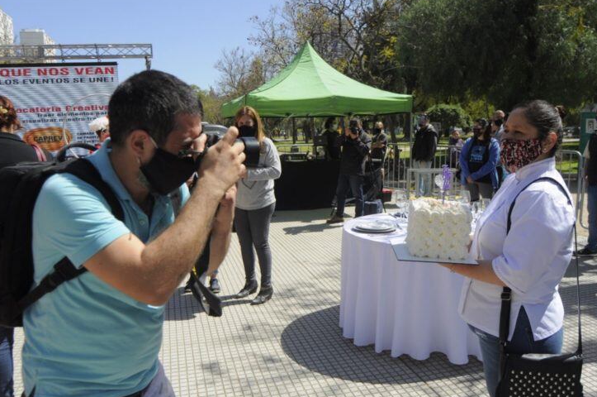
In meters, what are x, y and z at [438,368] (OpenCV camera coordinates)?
(1.12, 1.36, 3.70)

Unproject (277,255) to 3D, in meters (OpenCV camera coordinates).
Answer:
(-0.32, 0.89, 7.18)

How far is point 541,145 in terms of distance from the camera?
2.06 meters

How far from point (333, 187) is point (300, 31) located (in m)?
13.2

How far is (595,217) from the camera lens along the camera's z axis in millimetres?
6667

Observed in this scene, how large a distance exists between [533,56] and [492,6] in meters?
2.30

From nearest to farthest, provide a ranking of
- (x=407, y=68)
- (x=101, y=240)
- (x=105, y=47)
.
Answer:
(x=101, y=240) < (x=105, y=47) < (x=407, y=68)

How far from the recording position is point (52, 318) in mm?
1313

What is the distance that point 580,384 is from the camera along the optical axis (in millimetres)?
1924

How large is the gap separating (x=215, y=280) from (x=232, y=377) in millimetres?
1905

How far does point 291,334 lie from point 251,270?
119 cm

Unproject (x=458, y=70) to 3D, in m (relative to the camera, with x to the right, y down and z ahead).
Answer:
(6.01, -4.78, 17.33)

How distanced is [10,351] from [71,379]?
6.43ft

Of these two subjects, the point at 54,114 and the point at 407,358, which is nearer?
the point at 407,358

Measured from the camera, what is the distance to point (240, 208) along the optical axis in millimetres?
5021

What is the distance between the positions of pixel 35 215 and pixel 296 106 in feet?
28.3

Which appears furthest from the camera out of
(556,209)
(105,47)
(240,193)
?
(105,47)

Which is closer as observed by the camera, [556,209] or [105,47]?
[556,209]

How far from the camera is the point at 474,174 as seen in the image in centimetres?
812

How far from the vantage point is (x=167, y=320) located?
15.7 feet

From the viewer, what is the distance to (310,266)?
6536 millimetres

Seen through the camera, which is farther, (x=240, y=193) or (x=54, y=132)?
(x=54, y=132)

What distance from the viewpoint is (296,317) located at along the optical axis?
188 inches
